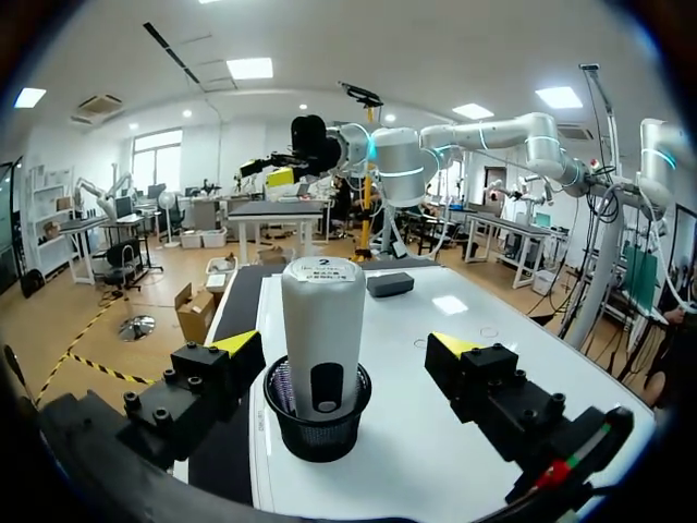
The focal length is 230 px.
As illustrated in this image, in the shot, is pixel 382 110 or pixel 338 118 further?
pixel 338 118

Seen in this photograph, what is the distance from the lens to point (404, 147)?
1.366ft

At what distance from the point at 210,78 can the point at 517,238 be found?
5301 millimetres

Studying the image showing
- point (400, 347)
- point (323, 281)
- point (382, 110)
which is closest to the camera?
point (323, 281)

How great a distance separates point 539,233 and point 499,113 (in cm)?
228.0

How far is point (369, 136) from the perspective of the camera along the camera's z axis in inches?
18.56

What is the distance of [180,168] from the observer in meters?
3.931

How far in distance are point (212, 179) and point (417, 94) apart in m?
4.408

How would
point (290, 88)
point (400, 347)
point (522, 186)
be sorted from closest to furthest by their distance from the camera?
point (400, 347), point (522, 186), point (290, 88)

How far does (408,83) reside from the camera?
258.7 cm

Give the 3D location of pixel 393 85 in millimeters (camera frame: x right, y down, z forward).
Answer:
(698, -2552, 2745)

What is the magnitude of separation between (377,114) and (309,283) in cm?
484.7

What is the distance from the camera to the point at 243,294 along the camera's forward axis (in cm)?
48.5

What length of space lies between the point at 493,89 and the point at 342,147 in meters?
3.325

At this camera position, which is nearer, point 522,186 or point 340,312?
point 340,312

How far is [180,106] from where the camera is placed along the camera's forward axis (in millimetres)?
2605

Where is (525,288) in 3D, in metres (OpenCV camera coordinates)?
(2.382, 0.453, 2.383)

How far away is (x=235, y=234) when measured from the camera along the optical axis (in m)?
3.608

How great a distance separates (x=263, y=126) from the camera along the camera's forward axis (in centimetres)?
422.8

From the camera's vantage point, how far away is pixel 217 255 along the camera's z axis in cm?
291.1

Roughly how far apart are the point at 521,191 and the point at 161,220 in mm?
6040

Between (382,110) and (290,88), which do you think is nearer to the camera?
(290,88)

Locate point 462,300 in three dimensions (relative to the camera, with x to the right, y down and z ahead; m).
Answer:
(0.284, 0.113, 0.513)
